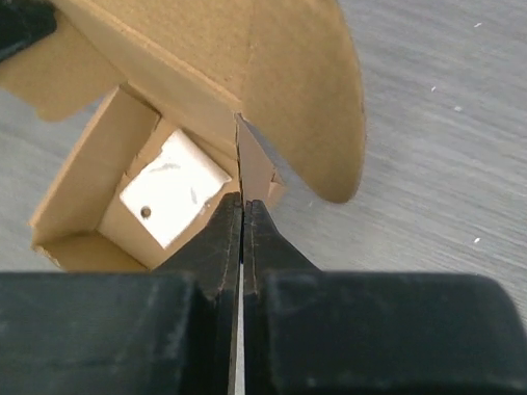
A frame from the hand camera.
Q: Facing the lens head-on, would the small white tag at pixel 170,190 be off to your left or right?
A: Right.
Q: If the small white tag at pixel 170,190 were pushed directly away from the centre of the photo, which way would it move in the image, left or right?
A: Left.
